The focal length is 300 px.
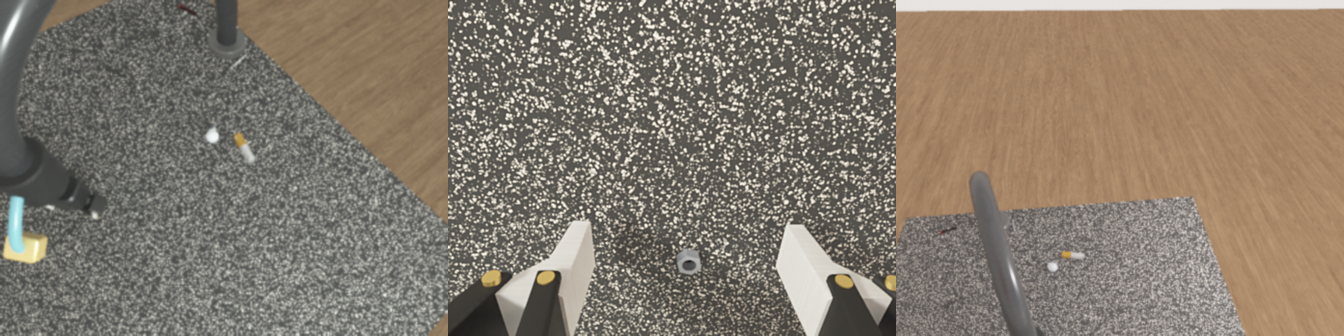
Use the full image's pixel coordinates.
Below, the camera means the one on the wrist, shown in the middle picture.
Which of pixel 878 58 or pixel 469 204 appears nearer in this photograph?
pixel 878 58

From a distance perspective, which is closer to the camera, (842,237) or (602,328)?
(842,237)

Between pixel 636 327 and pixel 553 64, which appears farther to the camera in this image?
pixel 636 327

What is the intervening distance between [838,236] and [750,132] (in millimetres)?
65

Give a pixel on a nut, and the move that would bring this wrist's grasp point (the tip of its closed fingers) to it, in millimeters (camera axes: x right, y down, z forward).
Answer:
[689,265], offset (2, 14, 17)

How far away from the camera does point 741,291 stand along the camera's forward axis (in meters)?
0.144

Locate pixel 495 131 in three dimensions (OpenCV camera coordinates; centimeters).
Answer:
(-6.4, -1.3, 10.8)

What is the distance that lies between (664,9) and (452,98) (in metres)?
0.078

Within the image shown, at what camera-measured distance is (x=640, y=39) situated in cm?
9.5

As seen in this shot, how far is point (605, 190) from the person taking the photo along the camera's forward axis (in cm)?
11.9

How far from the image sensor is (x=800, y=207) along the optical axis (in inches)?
4.84

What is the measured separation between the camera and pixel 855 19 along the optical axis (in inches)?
3.65

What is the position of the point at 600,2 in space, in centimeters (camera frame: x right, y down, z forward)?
(-2.2, -5.0, 9.0)

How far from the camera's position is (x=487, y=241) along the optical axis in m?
0.129

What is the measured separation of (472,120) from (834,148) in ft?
0.436

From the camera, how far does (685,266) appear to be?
133 mm

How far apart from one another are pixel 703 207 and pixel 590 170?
0.156 ft

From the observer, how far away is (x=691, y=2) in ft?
0.297
